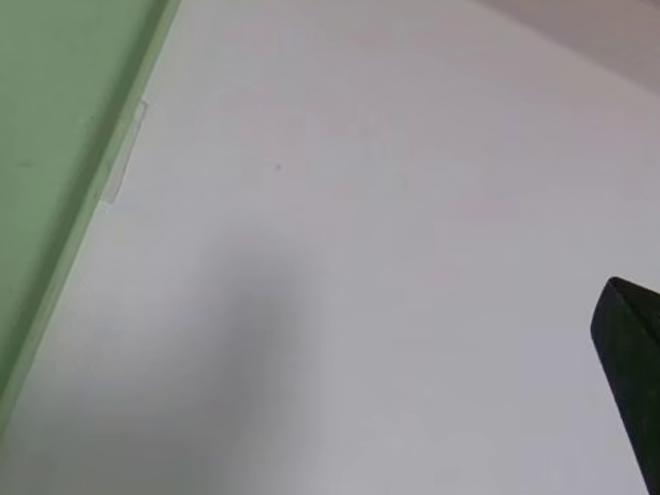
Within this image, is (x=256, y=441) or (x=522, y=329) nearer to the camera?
(x=256, y=441)

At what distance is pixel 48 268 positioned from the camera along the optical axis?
0.196 meters

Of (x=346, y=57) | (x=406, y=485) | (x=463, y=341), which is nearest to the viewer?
(x=406, y=485)

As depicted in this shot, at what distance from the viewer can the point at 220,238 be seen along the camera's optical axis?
22.0 cm

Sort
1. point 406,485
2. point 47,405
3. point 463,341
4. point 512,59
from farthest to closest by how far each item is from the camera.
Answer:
point 512,59
point 463,341
point 406,485
point 47,405

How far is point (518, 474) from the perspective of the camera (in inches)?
9.09

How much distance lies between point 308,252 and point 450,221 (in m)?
0.046

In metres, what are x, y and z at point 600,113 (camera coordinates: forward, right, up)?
(0.293, 0.083, 0.041)

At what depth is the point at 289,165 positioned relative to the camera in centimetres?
23.7

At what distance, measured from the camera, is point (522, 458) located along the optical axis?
9.17 inches

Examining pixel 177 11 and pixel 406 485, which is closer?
pixel 406 485

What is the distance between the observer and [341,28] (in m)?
0.263

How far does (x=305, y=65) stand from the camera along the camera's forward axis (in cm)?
25.2

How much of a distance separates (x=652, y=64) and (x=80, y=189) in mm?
200

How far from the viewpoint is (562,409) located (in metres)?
0.244

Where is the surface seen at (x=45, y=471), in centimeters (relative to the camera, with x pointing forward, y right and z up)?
(18.0, -6.2, -4.9)

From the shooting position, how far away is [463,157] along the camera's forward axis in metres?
0.263

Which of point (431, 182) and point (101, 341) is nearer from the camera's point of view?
point (101, 341)

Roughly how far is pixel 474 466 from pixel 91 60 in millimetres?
144

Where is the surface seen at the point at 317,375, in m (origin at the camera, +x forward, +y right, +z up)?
(0.217, -0.004, -0.032)

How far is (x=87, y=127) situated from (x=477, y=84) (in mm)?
122

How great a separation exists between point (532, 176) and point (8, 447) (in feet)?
0.562

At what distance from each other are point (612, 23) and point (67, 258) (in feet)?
0.670
